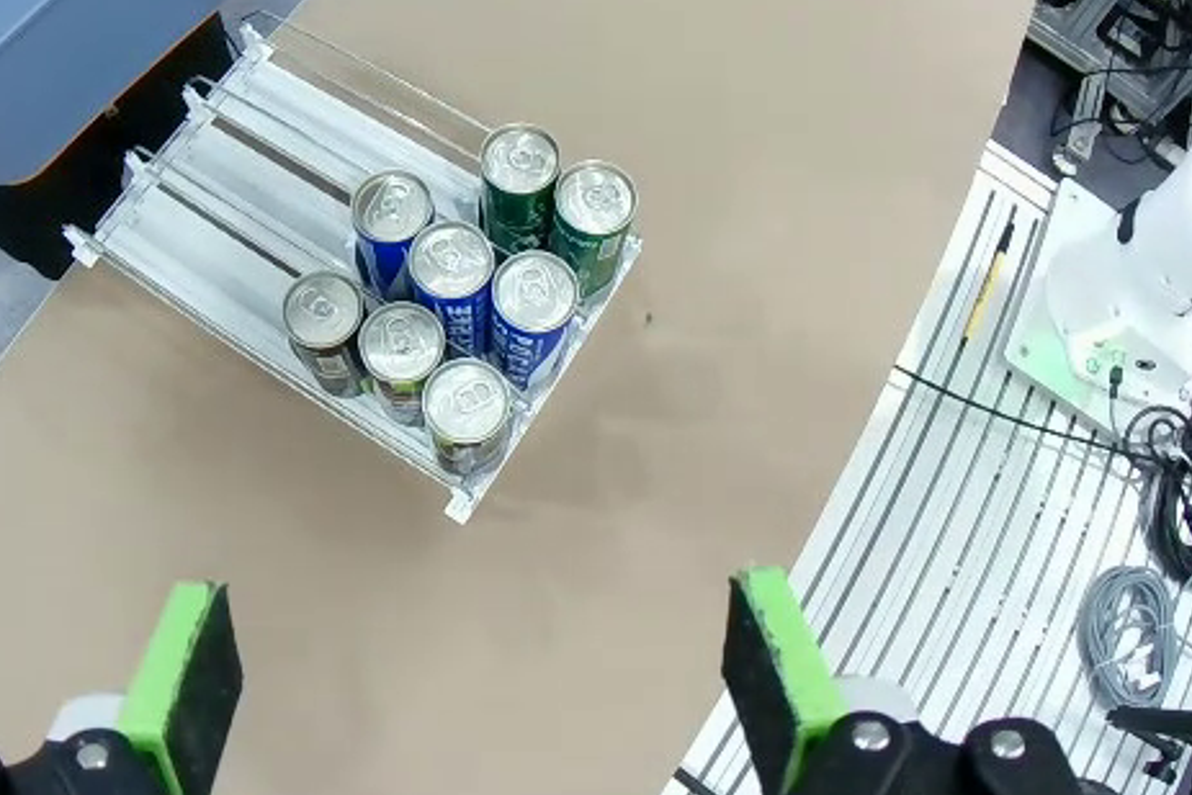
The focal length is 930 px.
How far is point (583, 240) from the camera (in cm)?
56.9
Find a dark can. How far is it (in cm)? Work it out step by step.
Pixel: (402, 338)
Endpoints: (362, 349), (431, 371)
Size in the image = sqrt((431 - 362)**2 + (371 - 349)**2) = 72 px
Physical size ~ 4.3 cm
Distance from the camera = focal length * physical size / size in the image = 930 * 4.3 / 72 = 55.5 cm
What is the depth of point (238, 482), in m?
0.65
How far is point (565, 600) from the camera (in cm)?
61.8
